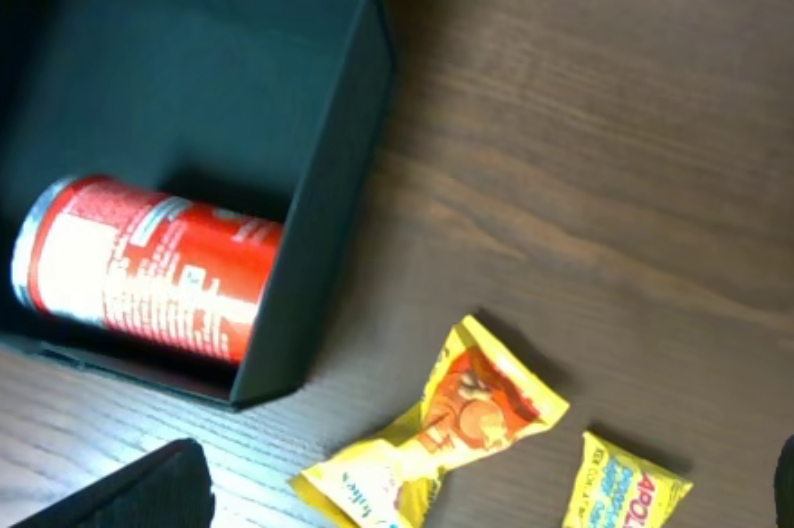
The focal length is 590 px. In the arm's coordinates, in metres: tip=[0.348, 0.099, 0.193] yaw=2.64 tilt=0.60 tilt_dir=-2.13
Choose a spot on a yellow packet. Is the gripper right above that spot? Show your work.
Yellow packet: at (486, 406)
Where the gripper would land: (469, 412)
Error right in the picture ≈ 0.008 m
Error up in the picture ≈ 0.002 m
Picture right, in the arm's axes = (cos(yaw), sin(yaw)) = (cos(2.64), sin(2.64)) = (-0.877, 0.481)
Picture up, in the arm's axes = (-sin(yaw), cos(yaw)) = (-0.481, -0.877)
Move = error right × picture right + error up × picture up = 0.008 × (-0.877, 0.481) + 0.002 × (-0.481, -0.877) = (-0.008, 0.002) m
Goal = tip + move = (0.348, 0.099) + (-0.008, 0.002) = (0.340, 0.101) m
Length of the move = √((-0.008)² + 0.002²) = 0.008 m
Lined up (within 0.02 m)? 0.008 < 0.02, so yes
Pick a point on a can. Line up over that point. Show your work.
Can: at (141, 262)
Where the gripper would land: (469, 412)
Error right in the picture ≈ -0.131 m
Error up in the picture ≈ 0.058 m
Picture right, in the arm's axes = (cos(yaw), sin(yaw)) = (cos(2.64), sin(2.64)) = (-0.877, 0.481)
Picture up, in the arm's axes = (-sin(yaw), cos(yaw)) = (-0.481, -0.877)
Move = error right × picture right + error up × picture up = -0.131 × (-0.877, 0.481) + 0.058 × (-0.481, -0.877) = (0.087, -0.114) m
Goal = tip + move = (0.348, 0.099) + (0.087, -0.114) = (0.435, -0.015) m
Length of the move = √(0.087² + (-0.114)²) = 0.143 m
Lined up before the move (within 0.02 m)? 0.143 ≥ 0.02, so no
